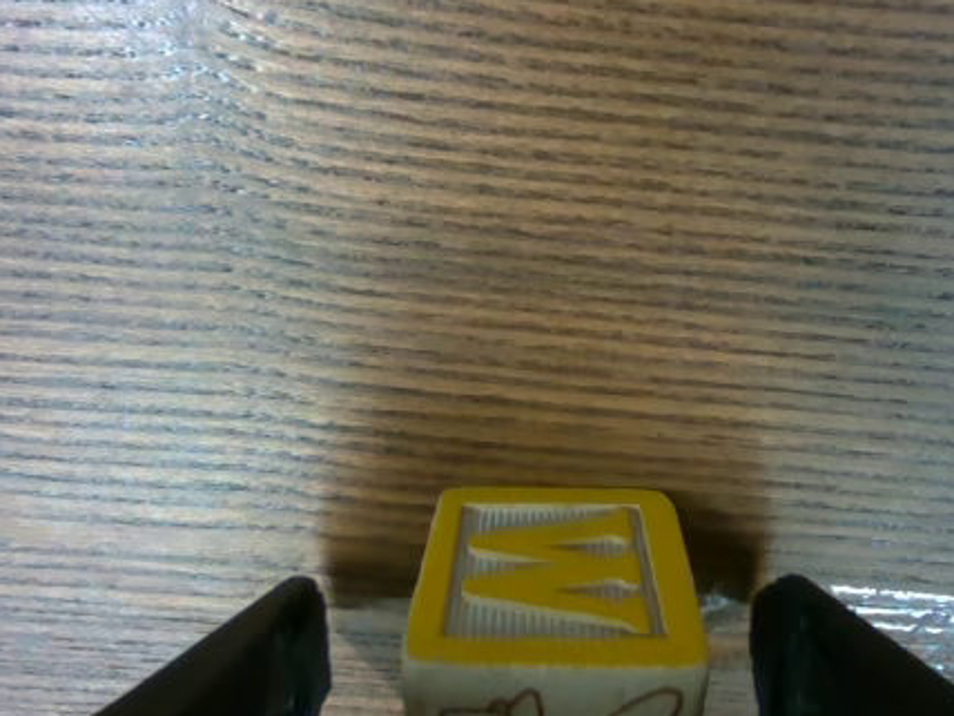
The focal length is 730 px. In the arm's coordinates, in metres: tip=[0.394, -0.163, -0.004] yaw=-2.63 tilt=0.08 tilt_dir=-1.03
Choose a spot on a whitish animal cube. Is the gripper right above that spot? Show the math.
Whitish animal cube: pixel (558, 647)
Spot straight below the gripper: (544, 585)
Gap right in the picture ≈ 0.001 m
Gap up in the picture ≈ 0.017 m, after correcting for the viewing angle (in raw pixels, the point is below the landing spot)
Picture right, in the arm's axes = (cos(yaw), sin(yaw)) = (cos(-2.63), sin(-2.63)) = (-0.872, -0.490)
Picture up, in the arm's axes = (-sin(yaw), cos(yaw)) = (0.490, -0.872)
Move = gap right * picture right + gap up * picture up = 0.001 * (-0.872, -0.490) + 0.017 * (0.490, -0.872) = (0.007, -0.015) m
Goal = tip + move = (0.394, -0.163) + (0.007, -0.015) = (0.401, -0.178) m
Length of the move = sqrt(0.007^2 + (-0.015)^2) = 0.017 m
Lined up (within 0.02 m)? 0.017 < 0.02, so yes
